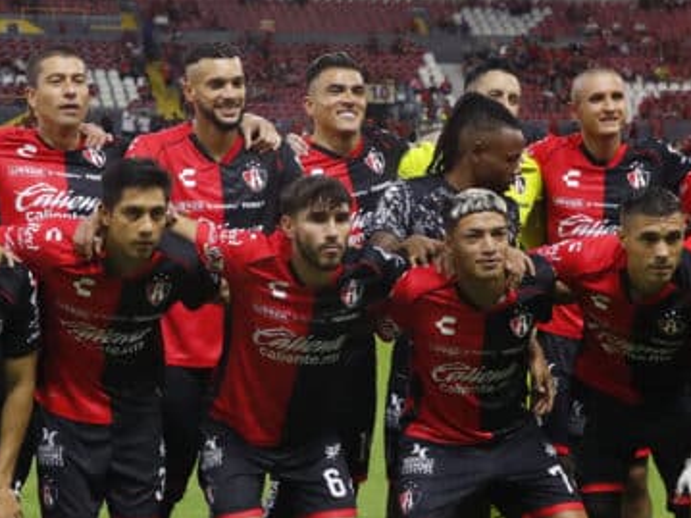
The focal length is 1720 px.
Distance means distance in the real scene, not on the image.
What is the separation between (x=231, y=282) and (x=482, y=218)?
102 centimetres

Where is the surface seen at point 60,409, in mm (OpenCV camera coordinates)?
(-1069, 565, 6501)

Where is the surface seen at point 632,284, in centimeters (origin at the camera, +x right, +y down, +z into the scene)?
(111, 10, 660)

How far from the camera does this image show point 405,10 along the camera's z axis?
4909cm

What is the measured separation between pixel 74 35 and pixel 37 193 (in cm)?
4056

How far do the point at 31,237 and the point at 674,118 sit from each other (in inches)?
1547

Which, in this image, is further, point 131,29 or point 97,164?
point 131,29

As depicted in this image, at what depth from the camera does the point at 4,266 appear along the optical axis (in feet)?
20.5

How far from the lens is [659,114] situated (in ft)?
146

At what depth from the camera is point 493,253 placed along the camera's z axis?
6299mm

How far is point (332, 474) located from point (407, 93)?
129 feet

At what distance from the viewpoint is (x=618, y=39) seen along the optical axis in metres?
48.5

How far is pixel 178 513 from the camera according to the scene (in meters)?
10.8

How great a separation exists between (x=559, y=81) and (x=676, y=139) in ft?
18.0

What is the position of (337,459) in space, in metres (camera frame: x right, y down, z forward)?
(-0.03, 0.78, 6.67)

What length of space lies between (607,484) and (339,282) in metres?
1.37

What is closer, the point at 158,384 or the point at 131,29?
the point at 158,384

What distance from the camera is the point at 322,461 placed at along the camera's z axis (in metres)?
6.63

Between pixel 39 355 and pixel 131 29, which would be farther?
pixel 131 29

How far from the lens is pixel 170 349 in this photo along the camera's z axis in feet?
23.5

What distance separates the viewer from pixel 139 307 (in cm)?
647
